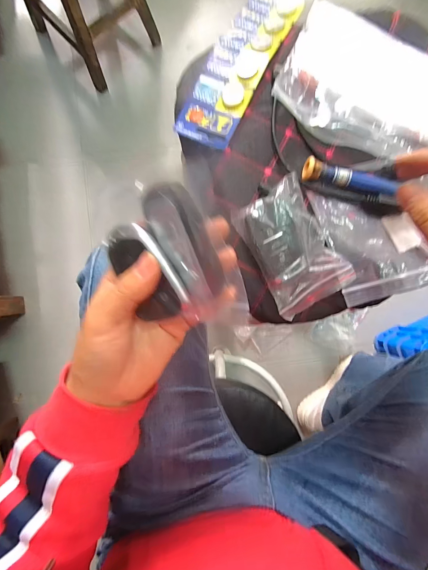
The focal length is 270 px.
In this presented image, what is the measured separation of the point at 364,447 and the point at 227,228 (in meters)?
0.35

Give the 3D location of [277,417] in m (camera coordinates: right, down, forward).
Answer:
(0.109, 0.221, 0.463)

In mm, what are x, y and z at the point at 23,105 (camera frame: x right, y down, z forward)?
(-509, -484, 737)

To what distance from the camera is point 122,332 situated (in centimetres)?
16.9

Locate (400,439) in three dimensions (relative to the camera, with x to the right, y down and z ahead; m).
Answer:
(0.219, 0.180, 0.319)

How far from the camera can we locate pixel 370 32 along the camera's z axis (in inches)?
9.02

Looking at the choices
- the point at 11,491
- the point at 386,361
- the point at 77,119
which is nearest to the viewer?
the point at 11,491

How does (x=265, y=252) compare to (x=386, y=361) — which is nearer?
(x=265, y=252)

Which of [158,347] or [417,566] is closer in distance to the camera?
[158,347]

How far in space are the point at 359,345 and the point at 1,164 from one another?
40.66 inches

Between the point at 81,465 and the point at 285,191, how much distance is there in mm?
243

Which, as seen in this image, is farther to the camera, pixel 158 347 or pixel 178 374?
pixel 178 374

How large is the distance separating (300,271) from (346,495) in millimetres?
296

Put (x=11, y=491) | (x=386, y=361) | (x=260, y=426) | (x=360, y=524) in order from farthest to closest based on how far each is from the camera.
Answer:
(x=386, y=361) > (x=260, y=426) > (x=360, y=524) > (x=11, y=491)

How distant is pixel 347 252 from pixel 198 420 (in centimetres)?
24.1

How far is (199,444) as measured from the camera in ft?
1.04

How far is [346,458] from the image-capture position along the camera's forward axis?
13.86 inches

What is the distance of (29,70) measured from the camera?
73.6 centimetres

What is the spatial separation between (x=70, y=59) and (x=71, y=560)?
99.2cm

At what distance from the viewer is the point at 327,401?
0.60 meters

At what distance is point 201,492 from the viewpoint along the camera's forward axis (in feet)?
1.06

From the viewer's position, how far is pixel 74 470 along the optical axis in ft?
0.60

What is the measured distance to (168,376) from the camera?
27.1cm
